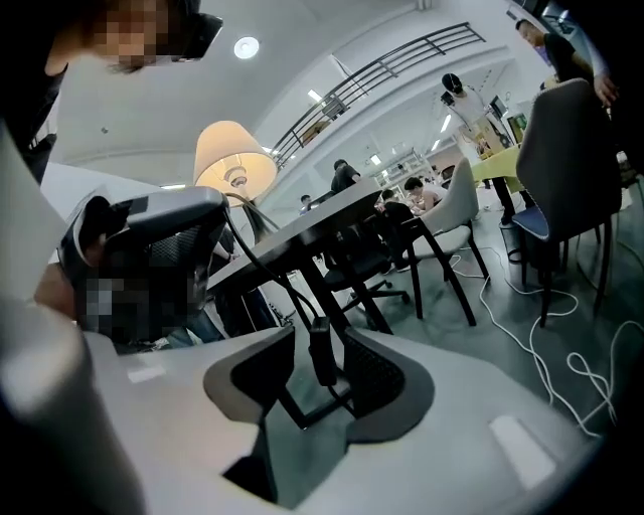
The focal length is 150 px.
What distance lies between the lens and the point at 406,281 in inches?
54.84

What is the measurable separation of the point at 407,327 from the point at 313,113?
4634 millimetres

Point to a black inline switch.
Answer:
(319,347)

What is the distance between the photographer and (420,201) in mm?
1755

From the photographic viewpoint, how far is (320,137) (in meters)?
2.751

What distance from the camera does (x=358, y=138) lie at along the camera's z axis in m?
2.771

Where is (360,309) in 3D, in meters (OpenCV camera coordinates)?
(0.393, 0.516, 1.377)

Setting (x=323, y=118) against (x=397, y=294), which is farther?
(x=323, y=118)

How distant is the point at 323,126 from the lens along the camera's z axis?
300.2 centimetres

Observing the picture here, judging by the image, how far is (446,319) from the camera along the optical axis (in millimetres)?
706

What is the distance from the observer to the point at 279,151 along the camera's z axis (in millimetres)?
3771

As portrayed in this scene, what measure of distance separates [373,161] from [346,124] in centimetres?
188.6

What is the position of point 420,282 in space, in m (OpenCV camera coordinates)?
(0.914, 0.247, 1.229)

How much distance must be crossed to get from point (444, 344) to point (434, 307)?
1.083ft

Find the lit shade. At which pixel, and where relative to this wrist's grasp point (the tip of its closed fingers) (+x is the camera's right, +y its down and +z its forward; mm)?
[237,160], offset (-189, -282, 202)

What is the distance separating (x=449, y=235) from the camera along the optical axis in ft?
2.249

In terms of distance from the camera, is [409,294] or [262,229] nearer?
[262,229]

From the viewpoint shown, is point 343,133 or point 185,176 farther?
point 185,176

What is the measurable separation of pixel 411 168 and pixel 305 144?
8.333ft
